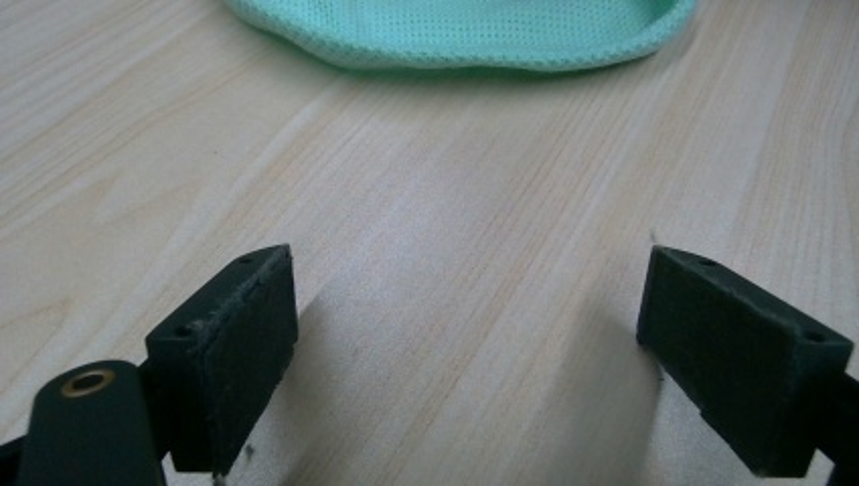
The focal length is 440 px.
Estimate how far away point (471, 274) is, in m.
0.109
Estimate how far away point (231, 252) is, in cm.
11.2
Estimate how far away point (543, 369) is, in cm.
9.8
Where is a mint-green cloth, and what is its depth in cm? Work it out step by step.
Location: (525, 35)
Opposite edges: (280, 35), (673, 35)
Size in the image = 673 - 280 = 393 px
Physical size ~ 12.8 cm
Distance from the camera = focal length * physical size / size in the image = 440 * 12.8 / 393 = 14.3 cm
